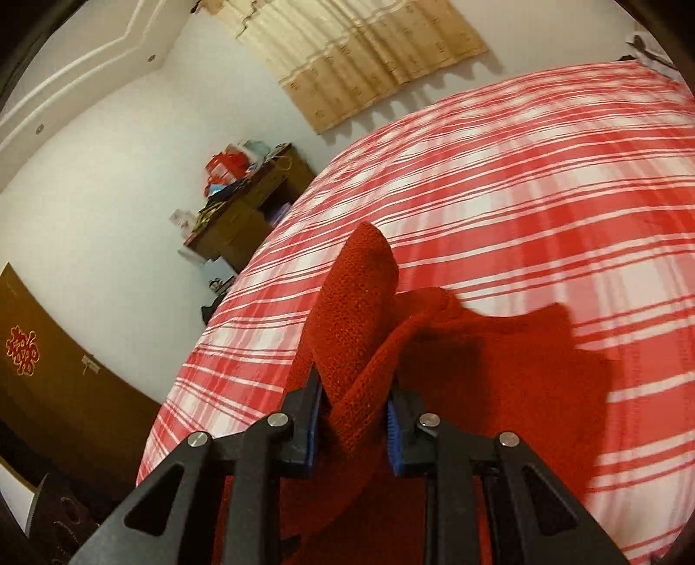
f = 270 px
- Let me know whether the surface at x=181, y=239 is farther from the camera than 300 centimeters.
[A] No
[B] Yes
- A
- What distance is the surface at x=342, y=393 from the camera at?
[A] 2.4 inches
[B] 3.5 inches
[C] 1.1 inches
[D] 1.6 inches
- B
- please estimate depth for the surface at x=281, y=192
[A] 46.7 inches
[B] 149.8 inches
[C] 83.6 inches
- C
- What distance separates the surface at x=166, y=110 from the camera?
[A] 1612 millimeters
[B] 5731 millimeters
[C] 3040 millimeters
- A
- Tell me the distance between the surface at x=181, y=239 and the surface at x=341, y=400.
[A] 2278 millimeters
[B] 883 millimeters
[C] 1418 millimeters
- A
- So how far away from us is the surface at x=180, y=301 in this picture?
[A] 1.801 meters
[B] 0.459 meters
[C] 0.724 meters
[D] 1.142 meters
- A
